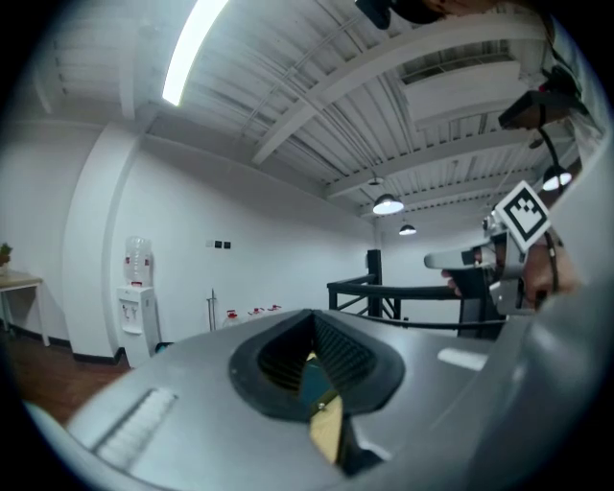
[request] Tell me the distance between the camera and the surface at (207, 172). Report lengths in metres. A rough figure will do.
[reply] approx. 1.5 meters
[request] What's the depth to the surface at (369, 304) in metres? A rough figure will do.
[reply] approx. 1.6 meters
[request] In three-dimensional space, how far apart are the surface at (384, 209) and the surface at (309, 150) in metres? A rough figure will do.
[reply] approx. 1.5 meters
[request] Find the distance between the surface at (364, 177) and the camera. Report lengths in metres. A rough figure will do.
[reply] approx. 2.5 meters
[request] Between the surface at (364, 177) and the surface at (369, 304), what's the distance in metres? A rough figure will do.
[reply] approx. 2.2 meters
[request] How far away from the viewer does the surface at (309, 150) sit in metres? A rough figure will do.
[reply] approx. 2.1 meters
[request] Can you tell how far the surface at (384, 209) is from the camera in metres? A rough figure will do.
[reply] approx. 2.2 meters
